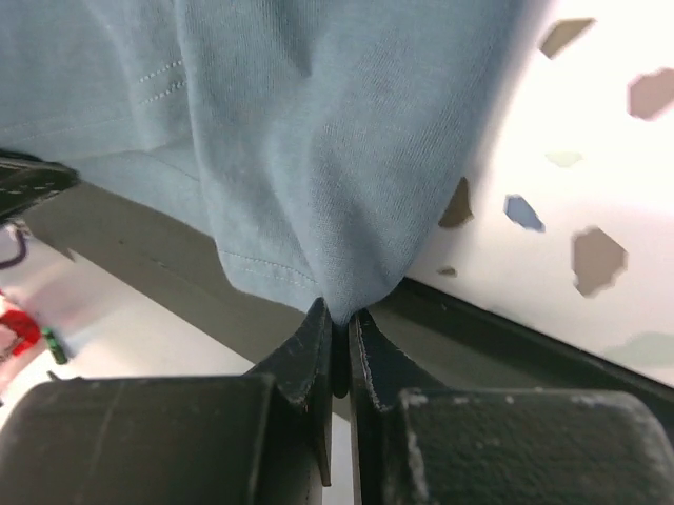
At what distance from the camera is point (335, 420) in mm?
227

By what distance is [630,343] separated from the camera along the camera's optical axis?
11.0cm

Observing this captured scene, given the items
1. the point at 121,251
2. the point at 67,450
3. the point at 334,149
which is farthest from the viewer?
the point at 121,251

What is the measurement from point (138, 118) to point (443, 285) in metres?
0.128

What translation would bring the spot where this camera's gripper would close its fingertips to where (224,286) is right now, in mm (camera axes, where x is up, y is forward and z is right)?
(4, 65, -61)

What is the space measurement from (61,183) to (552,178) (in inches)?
8.71

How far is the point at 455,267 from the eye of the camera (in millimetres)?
129

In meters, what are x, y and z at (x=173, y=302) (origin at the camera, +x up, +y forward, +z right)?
(-0.028, 0.265, -0.111)

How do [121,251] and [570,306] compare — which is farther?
[121,251]

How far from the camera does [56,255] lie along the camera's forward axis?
363 mm

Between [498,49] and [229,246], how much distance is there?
11.4 cm

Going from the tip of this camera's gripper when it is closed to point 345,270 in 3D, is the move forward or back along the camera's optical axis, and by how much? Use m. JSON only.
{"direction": "back", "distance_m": 0.026}

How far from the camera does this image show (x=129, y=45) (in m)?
0.136

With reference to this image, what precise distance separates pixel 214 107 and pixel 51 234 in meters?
0.289

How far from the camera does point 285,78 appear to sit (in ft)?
0.381

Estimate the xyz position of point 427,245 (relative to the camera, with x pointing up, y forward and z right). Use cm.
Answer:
(0.4, 13.0, 2.6)

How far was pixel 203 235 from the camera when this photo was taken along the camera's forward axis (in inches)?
7.77

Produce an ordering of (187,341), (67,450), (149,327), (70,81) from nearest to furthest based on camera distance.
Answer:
1. (67,450)
2. (70,81)
3. (187,341)
4. (149,327)

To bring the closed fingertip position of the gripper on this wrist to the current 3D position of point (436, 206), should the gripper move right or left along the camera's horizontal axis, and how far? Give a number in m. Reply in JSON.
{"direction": "right", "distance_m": 0.026}

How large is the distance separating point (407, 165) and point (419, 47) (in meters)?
0.027

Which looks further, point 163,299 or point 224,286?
point 163,299

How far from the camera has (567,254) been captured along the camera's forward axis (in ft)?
0.347

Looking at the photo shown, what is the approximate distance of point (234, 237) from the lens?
6.13 inches

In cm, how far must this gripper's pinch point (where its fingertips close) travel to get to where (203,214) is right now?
7.4

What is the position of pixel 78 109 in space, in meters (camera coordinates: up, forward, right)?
(0.063, 0.172, -0.112)

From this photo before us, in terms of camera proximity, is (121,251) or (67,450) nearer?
(67,450)

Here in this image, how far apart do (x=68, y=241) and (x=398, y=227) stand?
30.7 cm
